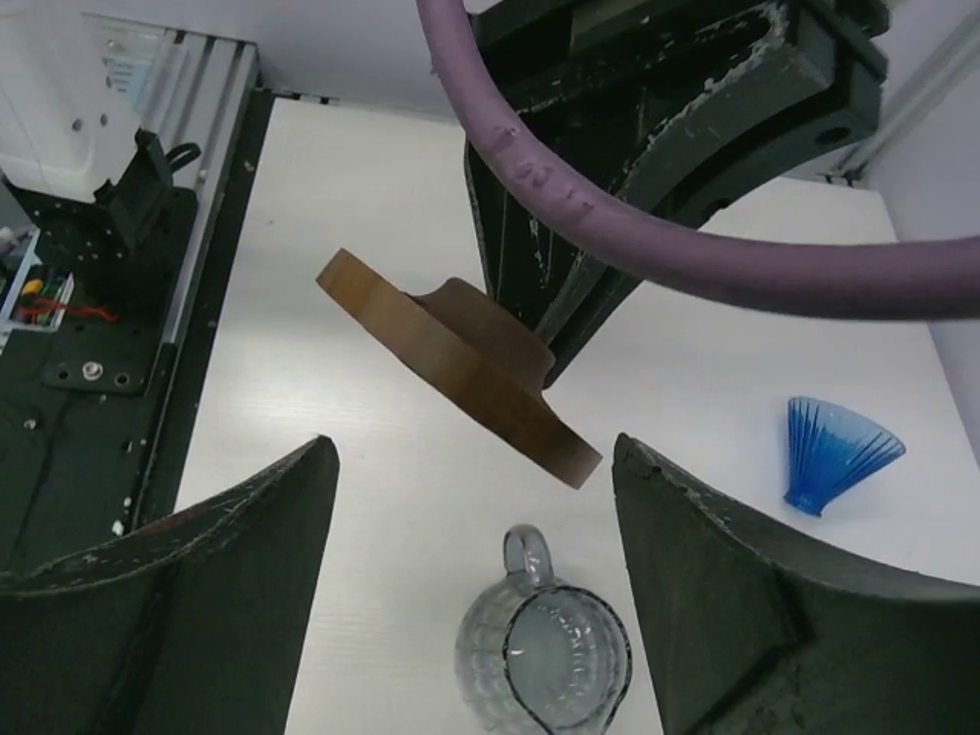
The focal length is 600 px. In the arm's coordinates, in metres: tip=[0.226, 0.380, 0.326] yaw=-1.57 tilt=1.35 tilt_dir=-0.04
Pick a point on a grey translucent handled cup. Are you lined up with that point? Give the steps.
Grey translucent handled cup: pixel (544, 659)
Where the gripper would land if it went straight down: (474, 454)
Error right in the image ≈ 0.112 m
Error up in the image ≈ -0.037 m
Image right, in the arm's axes = (cos(yaw), sin(yaw)) = (cos(-1.57), sin(-1.57)) = (0.001, -1.000)
Image up, in the arm's axes = (-sin(yaw), cos(yaw)) = (1.000, 0.001)
Move = error right · image right + error up · image up = 0.112 · (0.001, -1.000) + (-0.037) · (1.000, 0.001) = (-0.037, -0.112) m
Target = tip + move = (0.226, 0.380) + (-0.037, -0.112) = (0.189, 0.268) m
Length of the move = √((-0.037)² + (-0.112)²) = 0.118 m
Lined up (within 0.02 m)? 0.118 ≥ 0.02, so no
